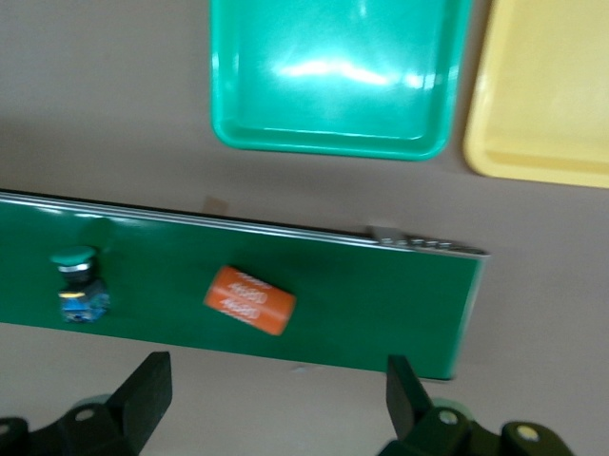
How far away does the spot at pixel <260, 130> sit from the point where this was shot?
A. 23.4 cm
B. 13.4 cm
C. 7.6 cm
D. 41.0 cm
D
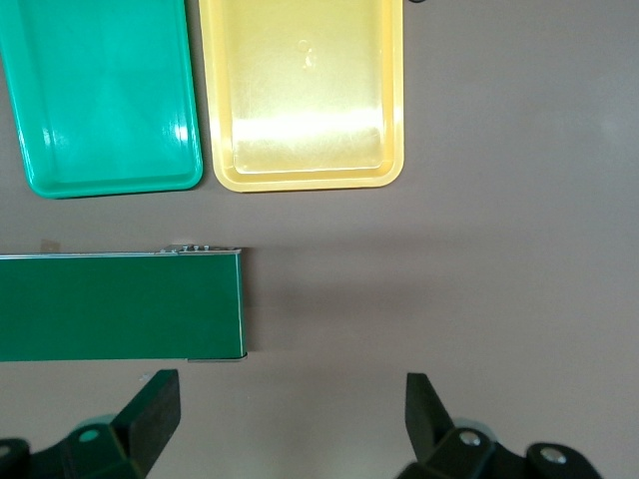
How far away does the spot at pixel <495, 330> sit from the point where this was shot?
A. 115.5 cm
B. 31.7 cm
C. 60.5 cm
C
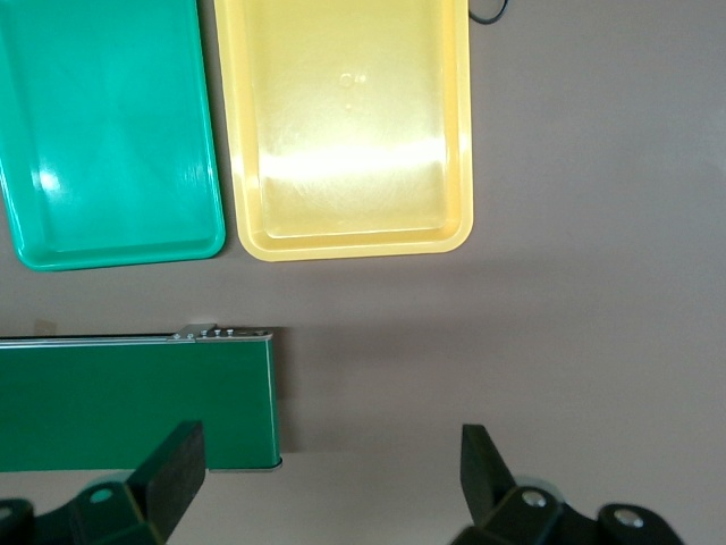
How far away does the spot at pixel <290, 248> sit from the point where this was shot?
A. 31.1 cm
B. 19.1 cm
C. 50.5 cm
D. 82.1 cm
C
